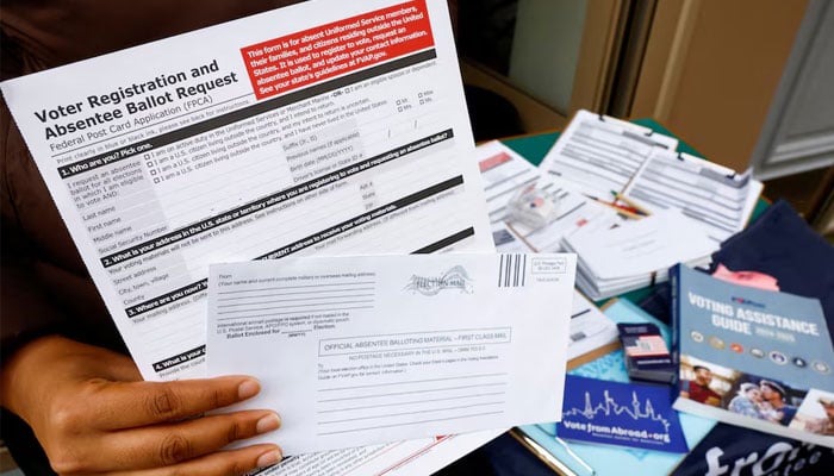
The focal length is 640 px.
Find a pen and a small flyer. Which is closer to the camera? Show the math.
Pen: pixel (617, 208), depth ≈ 106.2 cm
Small flyer: pixel (620, 415), depth ≈ 76.9 cm
Comparison: 76.9 < 106.2
Answer: small flyer
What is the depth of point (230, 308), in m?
0.521
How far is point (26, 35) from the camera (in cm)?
58.6
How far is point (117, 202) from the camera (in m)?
0.481
